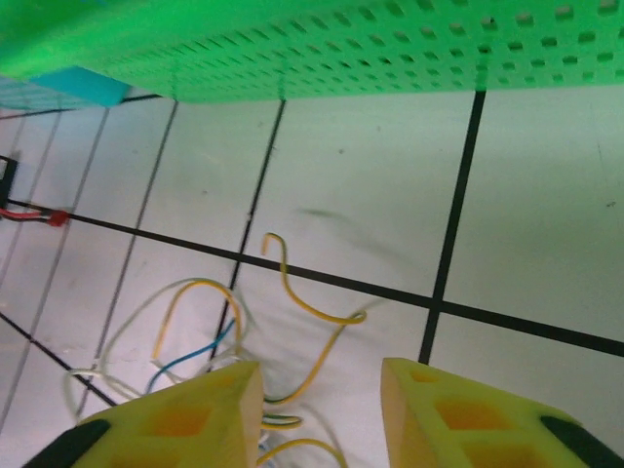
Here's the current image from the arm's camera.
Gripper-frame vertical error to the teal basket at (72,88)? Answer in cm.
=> Up 4.7 centimetres.
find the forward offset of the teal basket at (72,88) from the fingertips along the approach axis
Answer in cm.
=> 22.2 centimetres.
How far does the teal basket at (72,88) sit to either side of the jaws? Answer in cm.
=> Left 17.3 centimetres.
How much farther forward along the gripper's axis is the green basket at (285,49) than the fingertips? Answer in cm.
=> 7.2 centimetres.
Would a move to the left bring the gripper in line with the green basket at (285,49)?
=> Yes.
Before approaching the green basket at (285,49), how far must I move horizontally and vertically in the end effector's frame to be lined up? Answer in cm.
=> Left 1.1 centimetres, up 7.2 centimetres.
